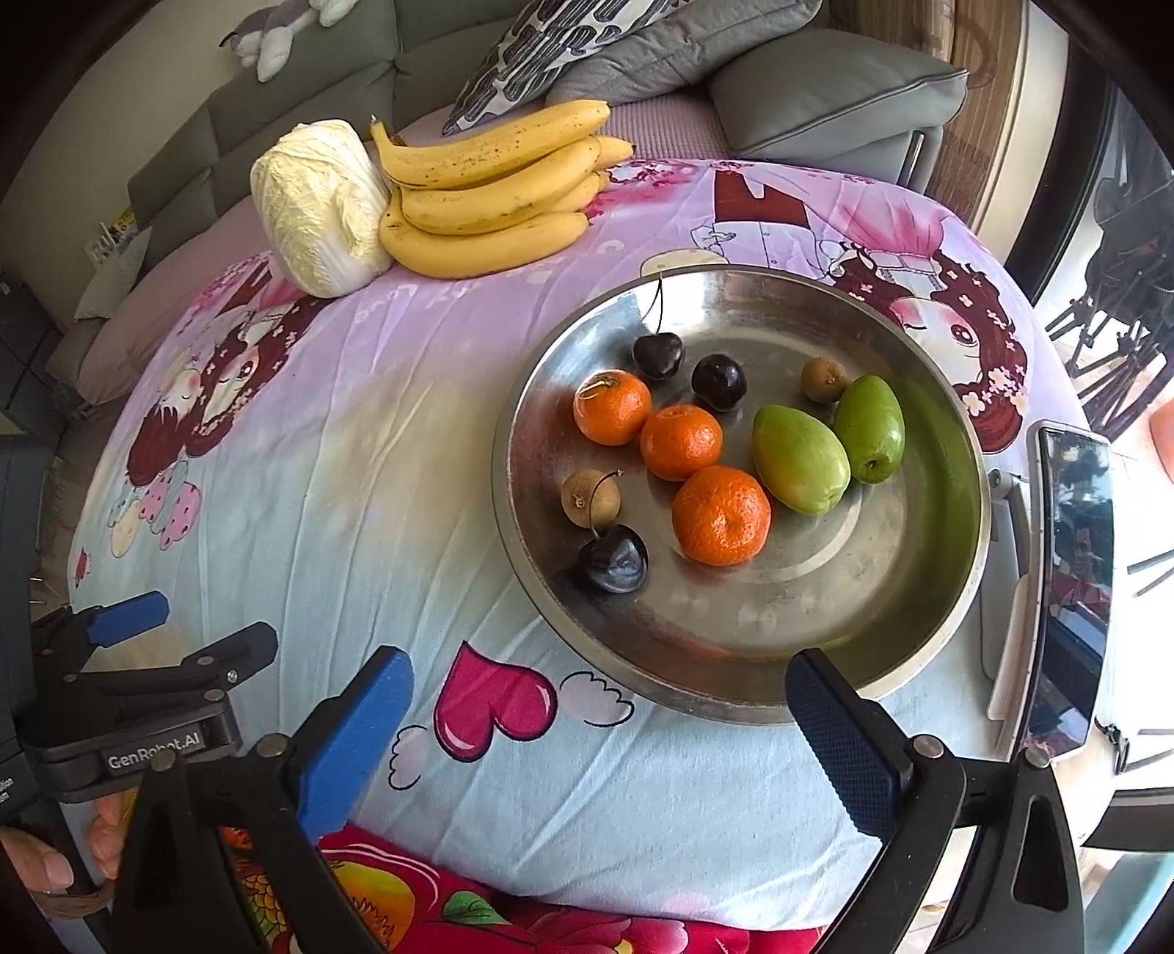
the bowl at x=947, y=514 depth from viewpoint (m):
0.170
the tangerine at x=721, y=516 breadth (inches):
1.6
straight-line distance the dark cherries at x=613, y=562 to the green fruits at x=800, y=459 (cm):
8.9
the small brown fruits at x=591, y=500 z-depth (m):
0.192
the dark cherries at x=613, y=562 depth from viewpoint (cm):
18.3
